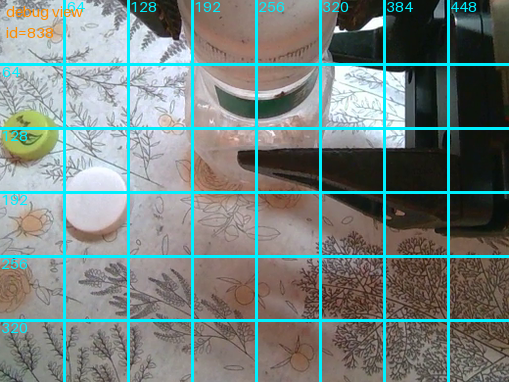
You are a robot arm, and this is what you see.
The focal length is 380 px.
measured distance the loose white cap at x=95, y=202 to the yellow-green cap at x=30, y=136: 60 mm.
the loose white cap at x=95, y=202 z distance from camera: 224 mm.
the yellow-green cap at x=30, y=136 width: 33 mm.
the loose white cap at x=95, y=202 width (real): 41 mm.
